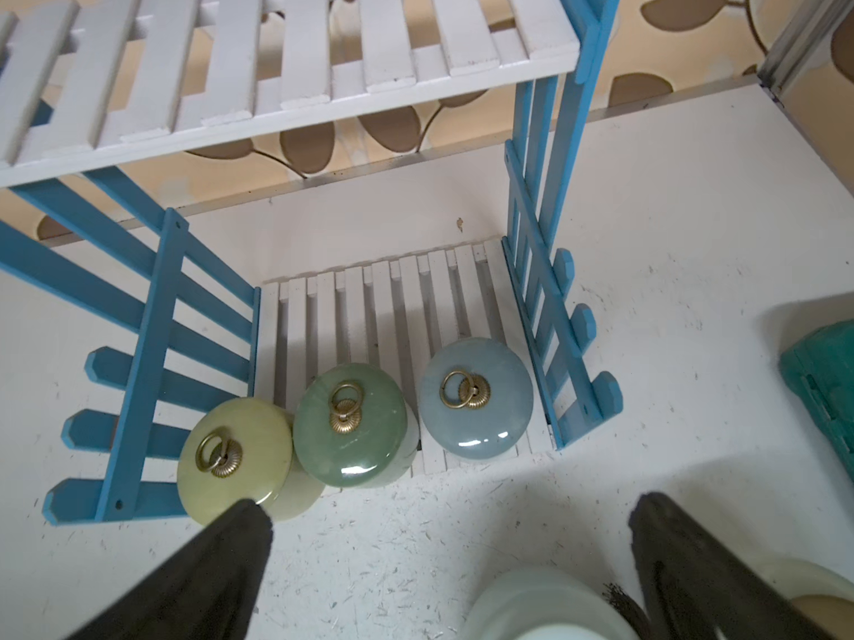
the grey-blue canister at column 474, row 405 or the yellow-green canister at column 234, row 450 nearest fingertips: the grey-blue canister
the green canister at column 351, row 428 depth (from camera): 25.6 centimetres
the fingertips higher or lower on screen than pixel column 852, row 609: higher
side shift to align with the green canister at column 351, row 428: left 6.4 centimetres
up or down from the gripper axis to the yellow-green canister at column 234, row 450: down
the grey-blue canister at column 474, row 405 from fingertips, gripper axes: right 2.0 centimetres / down 8.1 centimetres / forward 13.8 centimetres
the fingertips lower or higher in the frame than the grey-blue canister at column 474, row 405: lower
